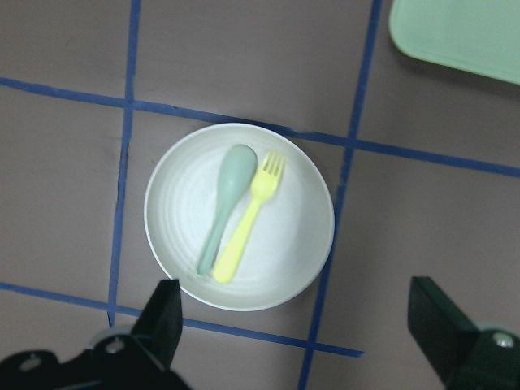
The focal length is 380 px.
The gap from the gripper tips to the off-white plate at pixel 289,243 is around 27 cm.
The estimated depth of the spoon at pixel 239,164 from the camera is 39 cm.
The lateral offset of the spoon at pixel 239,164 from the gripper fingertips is 5 cm left.
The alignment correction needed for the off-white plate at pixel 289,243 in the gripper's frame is 1 cm right and 7 cm down.
